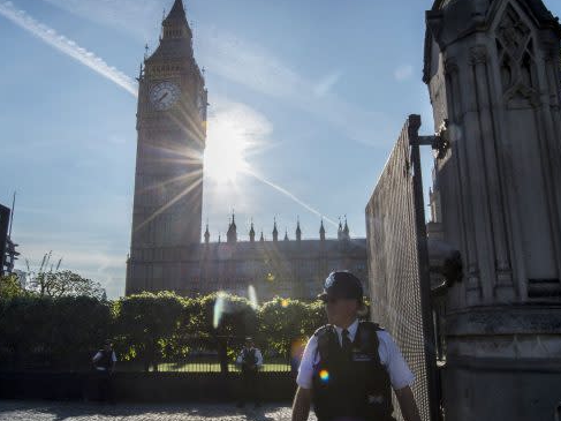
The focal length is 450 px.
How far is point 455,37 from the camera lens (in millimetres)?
4597

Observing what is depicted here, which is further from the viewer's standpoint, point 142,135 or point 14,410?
point 142,135

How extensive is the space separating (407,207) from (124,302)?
18554mm

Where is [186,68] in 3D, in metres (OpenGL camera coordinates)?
(-16.00, 23.66, -76.42)

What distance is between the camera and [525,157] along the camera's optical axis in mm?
4238

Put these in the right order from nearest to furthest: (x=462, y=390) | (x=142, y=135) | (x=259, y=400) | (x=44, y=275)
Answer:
(x=462, y=390) < (x=259, y=400) < (x=44, y=275) < (x=142, y=135)

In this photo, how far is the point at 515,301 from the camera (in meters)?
3.88

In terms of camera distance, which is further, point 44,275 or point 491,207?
point 44,275

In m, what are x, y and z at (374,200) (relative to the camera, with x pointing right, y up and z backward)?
(1.40, 0.14, -6.81)

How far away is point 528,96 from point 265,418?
9.63 metres

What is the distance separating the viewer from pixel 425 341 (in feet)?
12.9

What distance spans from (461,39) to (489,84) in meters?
0.56

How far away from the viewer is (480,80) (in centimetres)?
442

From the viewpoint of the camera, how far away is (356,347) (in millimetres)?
3090

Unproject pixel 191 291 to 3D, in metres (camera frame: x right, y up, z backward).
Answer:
(-15.41, -14.03, -76.06)

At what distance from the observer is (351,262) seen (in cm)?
7925

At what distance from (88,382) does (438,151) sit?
14578 mm

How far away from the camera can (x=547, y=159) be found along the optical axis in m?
4.21

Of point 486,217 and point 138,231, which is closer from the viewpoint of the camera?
point 486,217

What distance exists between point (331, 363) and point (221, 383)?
12.8 meters

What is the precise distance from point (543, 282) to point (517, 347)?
0.65m

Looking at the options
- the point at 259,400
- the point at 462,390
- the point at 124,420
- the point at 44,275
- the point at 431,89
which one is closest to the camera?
the point at 462,390

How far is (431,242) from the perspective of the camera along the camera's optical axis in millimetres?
4571
